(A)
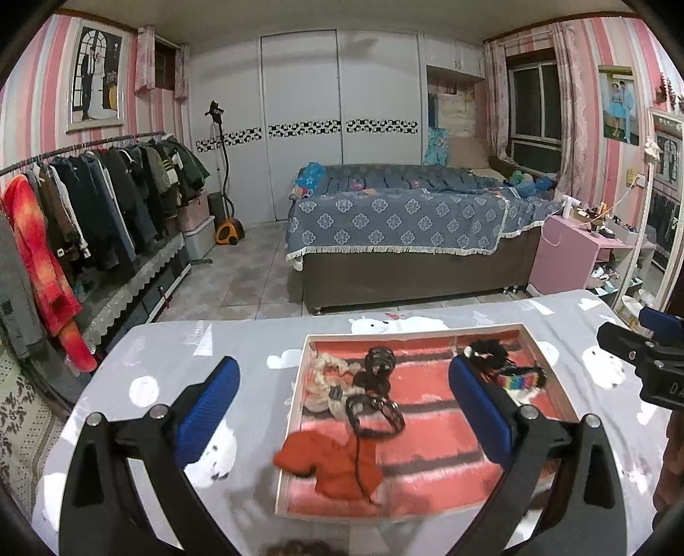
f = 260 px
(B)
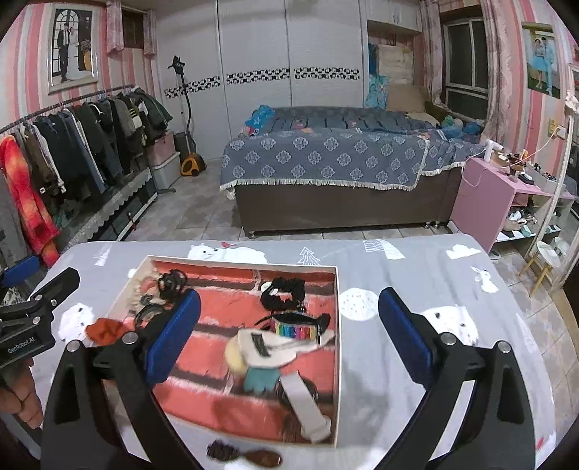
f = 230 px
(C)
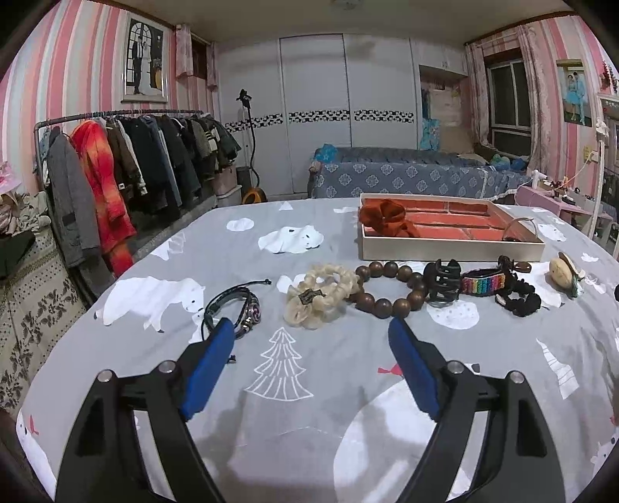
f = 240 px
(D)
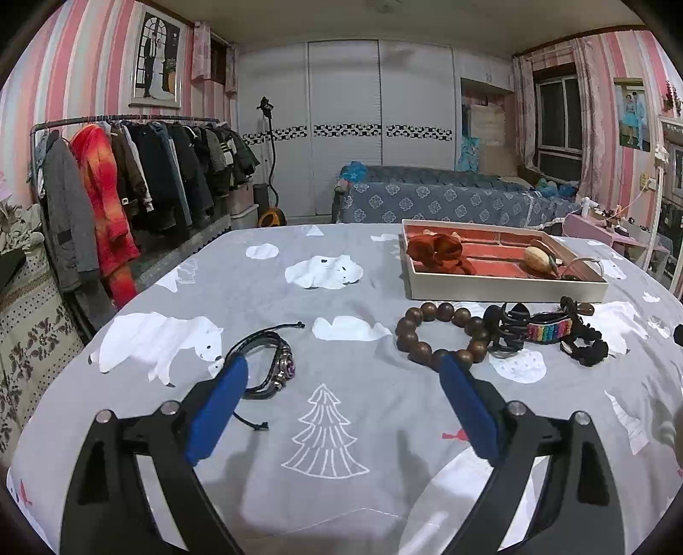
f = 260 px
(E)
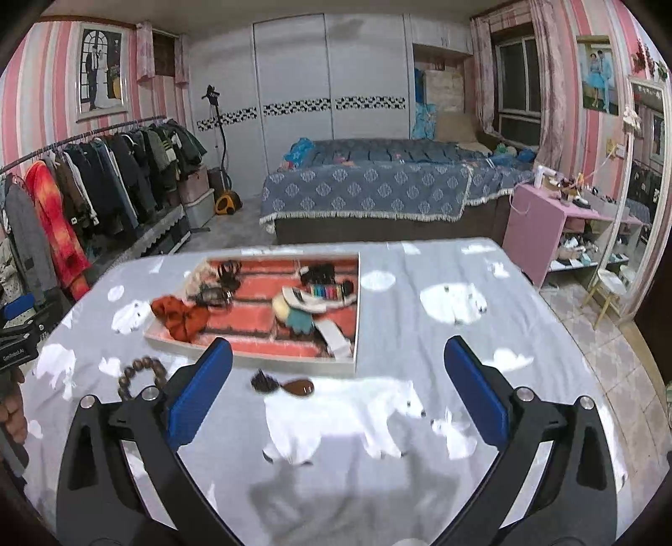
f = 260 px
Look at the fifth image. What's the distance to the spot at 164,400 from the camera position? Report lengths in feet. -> 0.2 feet
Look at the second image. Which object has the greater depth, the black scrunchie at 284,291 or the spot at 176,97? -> the spot at 176,97
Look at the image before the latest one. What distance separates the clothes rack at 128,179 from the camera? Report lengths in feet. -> 2.9 feet
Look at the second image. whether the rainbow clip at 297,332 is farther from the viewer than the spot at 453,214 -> no
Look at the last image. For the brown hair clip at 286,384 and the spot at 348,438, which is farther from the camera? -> the brown hair clip at 286,384
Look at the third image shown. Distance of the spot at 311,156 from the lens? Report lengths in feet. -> 10.7 feet
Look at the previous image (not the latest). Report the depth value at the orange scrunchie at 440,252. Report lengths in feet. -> 1.0 feet
